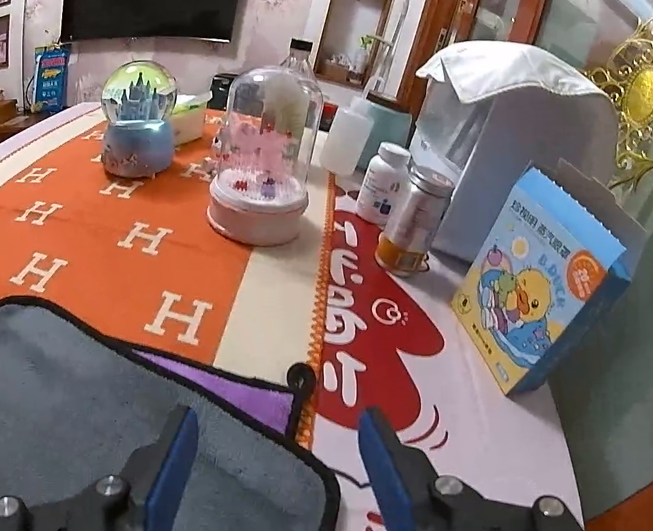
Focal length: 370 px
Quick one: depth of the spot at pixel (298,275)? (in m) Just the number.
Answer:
0.354
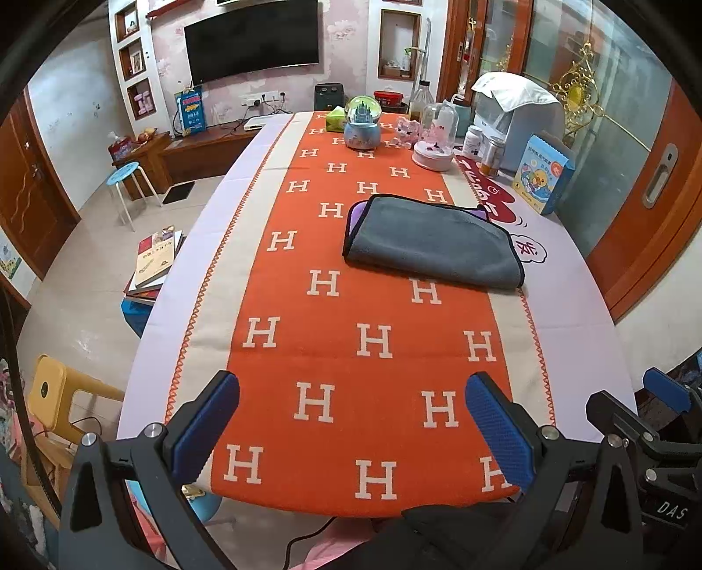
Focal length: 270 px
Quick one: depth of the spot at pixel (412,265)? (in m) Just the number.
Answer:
0.398
